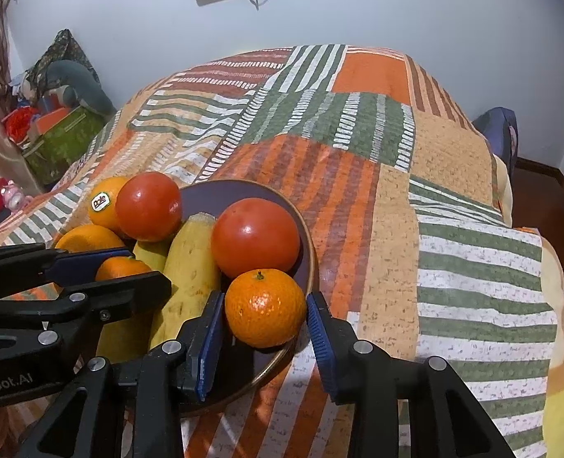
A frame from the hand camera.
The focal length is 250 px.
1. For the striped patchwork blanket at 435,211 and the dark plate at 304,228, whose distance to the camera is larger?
The striped patchwork blanket lies farther out.
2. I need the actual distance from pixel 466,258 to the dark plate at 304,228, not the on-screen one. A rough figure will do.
roughly 12 centimetres
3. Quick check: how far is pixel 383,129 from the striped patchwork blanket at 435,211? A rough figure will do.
roughly 12 centimetres
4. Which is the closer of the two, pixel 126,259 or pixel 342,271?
The nearer one is pixel 126,259.
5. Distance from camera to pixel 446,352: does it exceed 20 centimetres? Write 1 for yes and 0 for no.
0
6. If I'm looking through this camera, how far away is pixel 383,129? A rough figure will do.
Pixel 383,129 sits about 25 centimetres away.
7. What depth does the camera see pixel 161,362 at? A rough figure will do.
Estimated at 6 centimetres.
